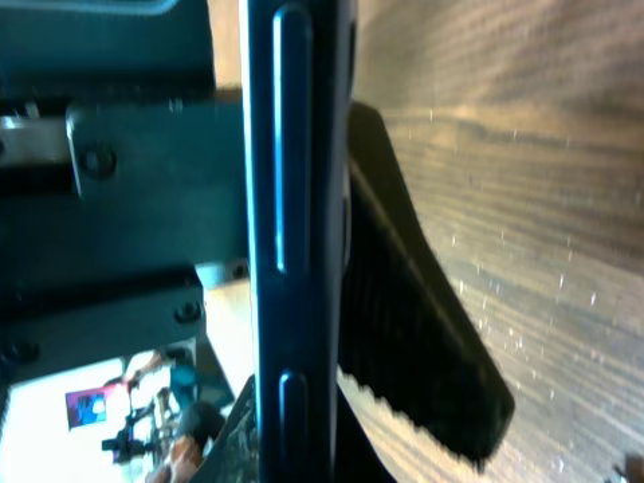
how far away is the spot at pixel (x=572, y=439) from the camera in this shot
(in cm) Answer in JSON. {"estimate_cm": 16.3}
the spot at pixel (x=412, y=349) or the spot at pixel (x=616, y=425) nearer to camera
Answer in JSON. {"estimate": "spot at pixel (x=412, y=349)"}
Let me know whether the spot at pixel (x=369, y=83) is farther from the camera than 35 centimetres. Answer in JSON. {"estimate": false}
